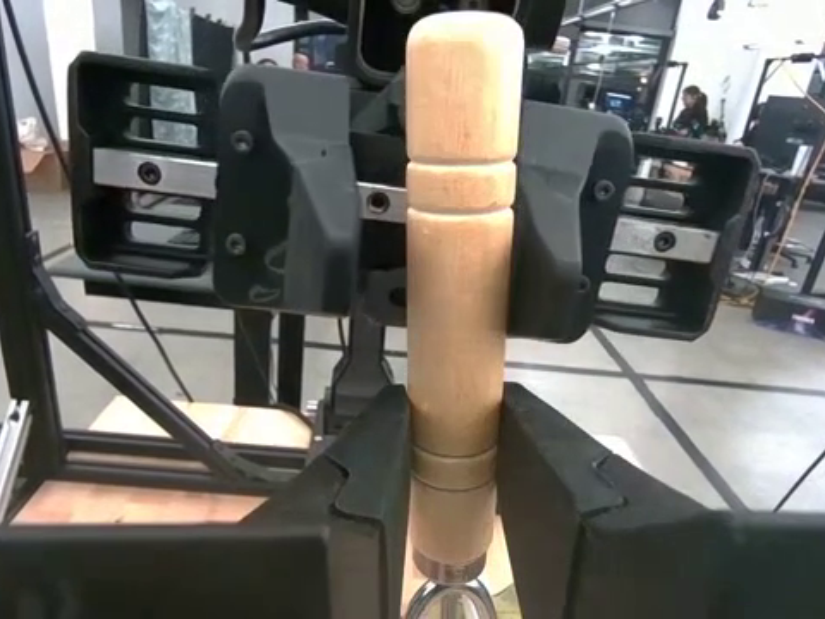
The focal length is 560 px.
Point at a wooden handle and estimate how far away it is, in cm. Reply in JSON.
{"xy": [463, 83], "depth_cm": 7.6}
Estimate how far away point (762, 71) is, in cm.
515.7
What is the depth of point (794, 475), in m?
2.35
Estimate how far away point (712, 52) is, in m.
5.60
